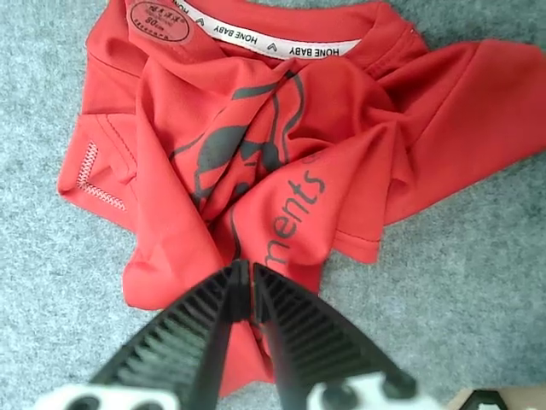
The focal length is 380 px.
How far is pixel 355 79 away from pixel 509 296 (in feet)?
0.488

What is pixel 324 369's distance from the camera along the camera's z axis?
83mm

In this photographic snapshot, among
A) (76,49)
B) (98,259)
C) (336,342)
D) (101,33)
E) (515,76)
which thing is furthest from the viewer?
(98,259)

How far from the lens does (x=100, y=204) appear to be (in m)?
0.249

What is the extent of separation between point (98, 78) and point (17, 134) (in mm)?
77

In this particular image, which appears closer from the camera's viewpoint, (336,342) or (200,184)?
(336,342)

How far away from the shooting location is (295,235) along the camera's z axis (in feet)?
0.661

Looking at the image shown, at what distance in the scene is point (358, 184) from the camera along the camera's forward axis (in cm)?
17.7

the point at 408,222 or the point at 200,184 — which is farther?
the point at 408,222

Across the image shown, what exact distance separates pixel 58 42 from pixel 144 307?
16.6 centimetres

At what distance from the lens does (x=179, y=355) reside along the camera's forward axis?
8.7cm

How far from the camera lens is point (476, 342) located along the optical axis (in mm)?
224

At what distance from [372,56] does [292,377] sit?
0.527ft

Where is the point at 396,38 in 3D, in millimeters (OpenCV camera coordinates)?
(60, -81, 187)

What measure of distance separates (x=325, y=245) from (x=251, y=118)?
0.076 meters

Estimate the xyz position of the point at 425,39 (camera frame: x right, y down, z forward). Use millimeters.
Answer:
(78, -84, 196)

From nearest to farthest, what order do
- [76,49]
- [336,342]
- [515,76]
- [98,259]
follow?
1. [336,342]
2. [515,76]
3. [76,49]
4. [98,259]

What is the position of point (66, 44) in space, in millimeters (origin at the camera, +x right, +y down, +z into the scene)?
(-124, -97, 232)

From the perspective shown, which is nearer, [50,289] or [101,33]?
[101,33]

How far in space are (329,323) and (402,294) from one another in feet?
0.478

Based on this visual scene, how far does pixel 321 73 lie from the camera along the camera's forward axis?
0.190 metres

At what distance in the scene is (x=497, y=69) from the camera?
174 millimetres

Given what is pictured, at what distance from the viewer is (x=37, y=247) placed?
26.8 centimetres
